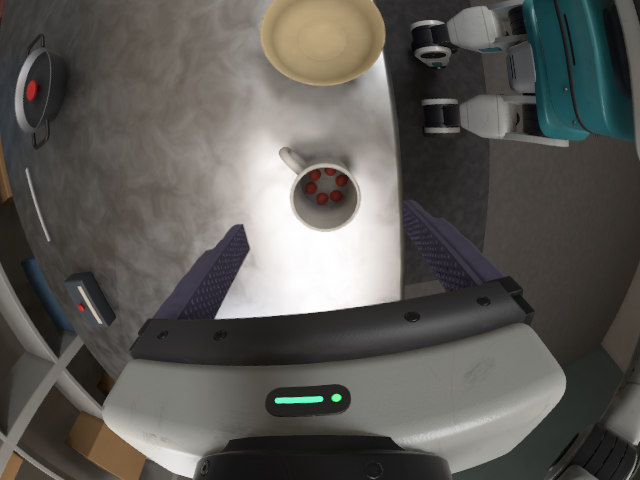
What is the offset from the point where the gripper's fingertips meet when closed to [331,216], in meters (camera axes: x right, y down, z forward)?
(0.012, -0.019, 0.127)

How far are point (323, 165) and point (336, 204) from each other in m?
0.105

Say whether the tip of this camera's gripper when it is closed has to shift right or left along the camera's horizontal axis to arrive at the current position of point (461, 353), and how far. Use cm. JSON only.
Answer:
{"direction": "right", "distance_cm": 3.2}

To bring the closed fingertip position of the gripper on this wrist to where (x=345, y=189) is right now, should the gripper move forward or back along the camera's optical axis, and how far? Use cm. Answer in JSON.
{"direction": "forward", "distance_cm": 15.8}

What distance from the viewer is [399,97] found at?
1.026m

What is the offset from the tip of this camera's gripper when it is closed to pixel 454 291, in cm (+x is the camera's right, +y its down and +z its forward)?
(4.1, 2.8, -13.3)

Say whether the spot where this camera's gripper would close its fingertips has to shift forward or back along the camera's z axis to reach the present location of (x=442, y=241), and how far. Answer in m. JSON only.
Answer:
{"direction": "back", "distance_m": 0.079}

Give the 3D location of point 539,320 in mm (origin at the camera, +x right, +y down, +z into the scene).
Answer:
(1950, 715, 1659)

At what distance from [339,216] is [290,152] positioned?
0.102 meters

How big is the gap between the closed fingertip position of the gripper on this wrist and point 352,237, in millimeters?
202

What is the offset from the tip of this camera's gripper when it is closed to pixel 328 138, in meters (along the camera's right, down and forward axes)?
(0.009, -0.128, 0.134)

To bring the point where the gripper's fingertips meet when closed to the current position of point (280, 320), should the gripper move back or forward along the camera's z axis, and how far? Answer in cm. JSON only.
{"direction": "back", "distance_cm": 13.0}

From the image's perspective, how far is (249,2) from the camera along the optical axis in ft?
0.824

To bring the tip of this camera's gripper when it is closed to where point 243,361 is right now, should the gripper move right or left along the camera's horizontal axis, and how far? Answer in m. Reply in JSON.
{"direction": "left", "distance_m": 0.024}

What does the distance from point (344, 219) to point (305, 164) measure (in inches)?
3.69

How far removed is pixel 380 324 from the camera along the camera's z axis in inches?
2.73

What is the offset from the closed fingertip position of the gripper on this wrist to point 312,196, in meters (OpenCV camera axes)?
(-0.014, -0.051, 0.163)

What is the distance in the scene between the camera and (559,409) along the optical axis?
5.400 feet

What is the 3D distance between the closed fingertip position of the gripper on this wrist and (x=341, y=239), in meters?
0.201

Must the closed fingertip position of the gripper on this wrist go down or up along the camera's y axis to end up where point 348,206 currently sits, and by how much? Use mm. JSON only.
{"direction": "up", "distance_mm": 30}
